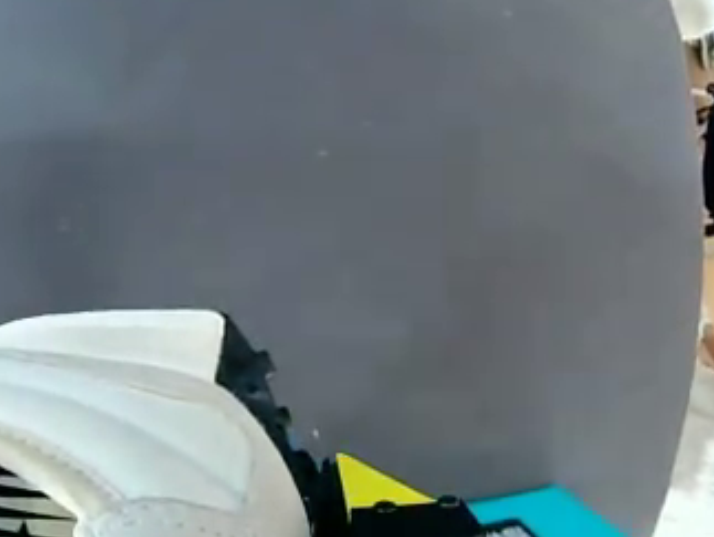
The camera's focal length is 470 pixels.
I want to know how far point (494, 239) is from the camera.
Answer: Approx. 399 mm
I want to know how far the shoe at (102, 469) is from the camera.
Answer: Approx. 59 mm
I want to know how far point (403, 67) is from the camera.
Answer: Approx. 375 mm
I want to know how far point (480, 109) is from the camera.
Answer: Approx. 393 mm
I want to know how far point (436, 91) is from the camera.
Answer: Approx. 382 mm
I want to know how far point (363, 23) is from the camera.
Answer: Approx. 365 mm
